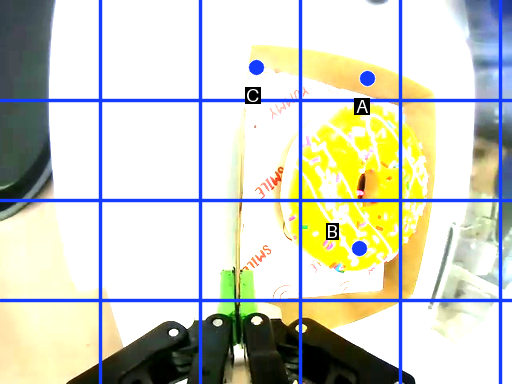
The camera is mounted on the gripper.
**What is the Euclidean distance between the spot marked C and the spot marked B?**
Approximately 10.1 centimetres

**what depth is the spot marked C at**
Approximately 13.3 centimetres

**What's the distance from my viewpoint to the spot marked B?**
Approximately 13.0 centimetres

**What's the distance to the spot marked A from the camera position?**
Approximately 13.4 centimetres

